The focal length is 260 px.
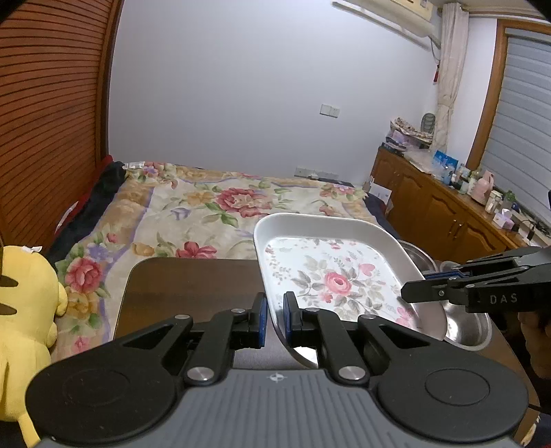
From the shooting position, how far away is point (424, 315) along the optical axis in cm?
19.3

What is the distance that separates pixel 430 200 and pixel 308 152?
3.661 ft

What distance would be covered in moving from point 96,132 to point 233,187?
2.461 ft

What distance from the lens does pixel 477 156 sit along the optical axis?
153.0 cm

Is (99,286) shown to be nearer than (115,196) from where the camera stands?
Yes

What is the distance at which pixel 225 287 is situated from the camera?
1.210 feet

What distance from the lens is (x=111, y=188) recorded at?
913 millimetres

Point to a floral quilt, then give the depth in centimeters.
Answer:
(207,206), 107.9 centimeters

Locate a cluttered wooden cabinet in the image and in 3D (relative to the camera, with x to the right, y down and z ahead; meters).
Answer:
(430, 213), at (1.088, -0.191, 1.613)

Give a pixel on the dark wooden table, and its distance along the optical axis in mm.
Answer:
(189, 286), 355 mm

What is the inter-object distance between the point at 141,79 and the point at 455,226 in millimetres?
2506

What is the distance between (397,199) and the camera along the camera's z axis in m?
1.983

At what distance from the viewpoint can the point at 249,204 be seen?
3.848 feet

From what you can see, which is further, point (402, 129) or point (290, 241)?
point (402, 129)

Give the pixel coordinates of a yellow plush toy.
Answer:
(24, 309)

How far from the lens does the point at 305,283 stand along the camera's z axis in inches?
7.80

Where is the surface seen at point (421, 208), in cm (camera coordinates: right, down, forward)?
(106.6, -23.4, 170.1)

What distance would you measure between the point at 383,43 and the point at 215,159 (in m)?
1.859

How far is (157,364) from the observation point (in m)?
0.060

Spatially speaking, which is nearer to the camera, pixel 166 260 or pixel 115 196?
pixel 166 260

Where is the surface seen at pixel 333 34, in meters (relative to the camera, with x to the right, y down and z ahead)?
(0.444, -1.679, 1.568)
